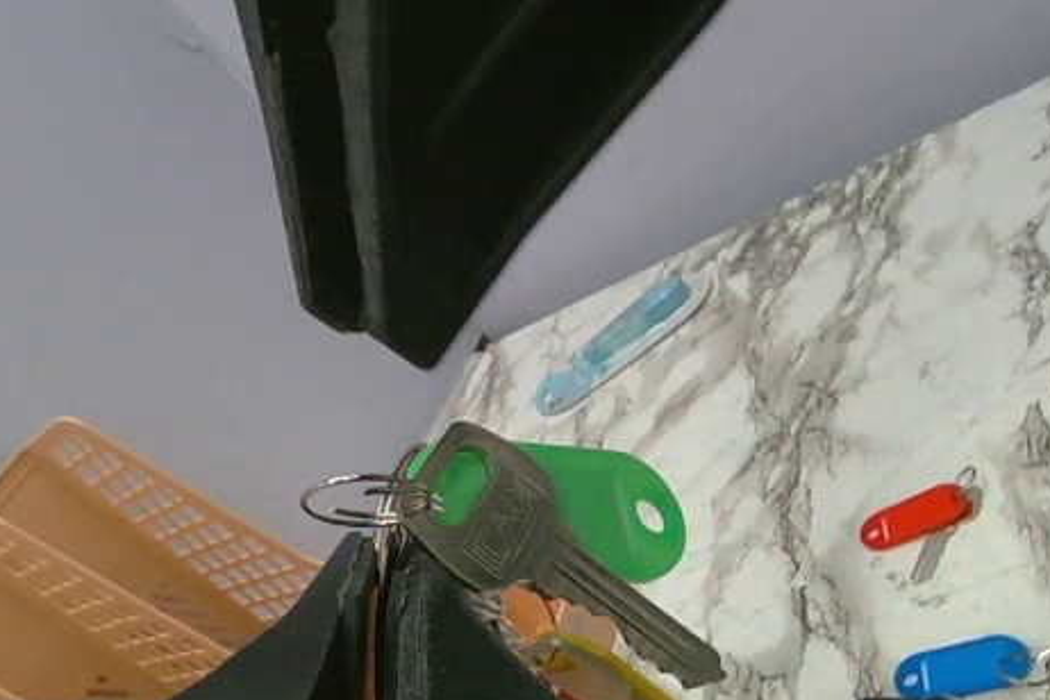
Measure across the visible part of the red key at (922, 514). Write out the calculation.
Actual size: about 4.8 cm
Endpoints: (862, 541), (966, 496)
Size in pixels = sqrt((966 - 862)^2 + (541 - 496)^2) = 113 px
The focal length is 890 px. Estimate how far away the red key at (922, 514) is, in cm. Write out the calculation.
Depth = focal length * actual size / size in pixels = 890 * 4.8 / 113 = 37.8 cm
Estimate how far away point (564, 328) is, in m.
0.819
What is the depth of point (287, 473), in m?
0.772
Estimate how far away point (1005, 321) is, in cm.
44.4
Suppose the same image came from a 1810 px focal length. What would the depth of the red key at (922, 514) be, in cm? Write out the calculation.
Depth = focal length * actual size / size in pixels = 1810 * 4.8 / 113 = 76.9 cm
